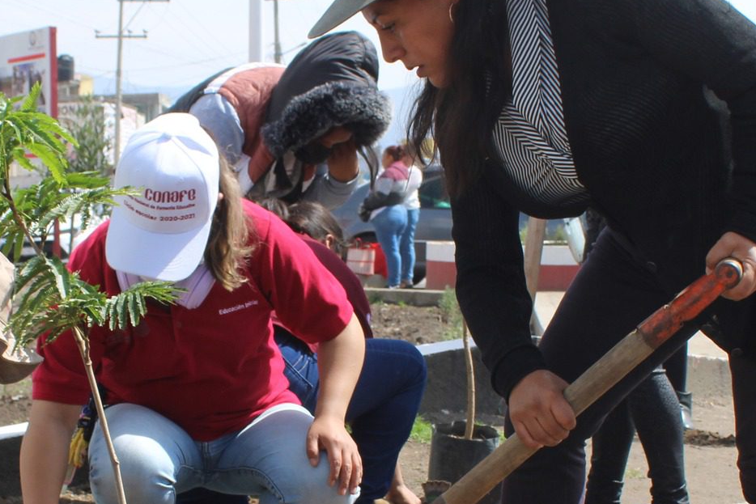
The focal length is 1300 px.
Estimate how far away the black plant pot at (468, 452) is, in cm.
504.1
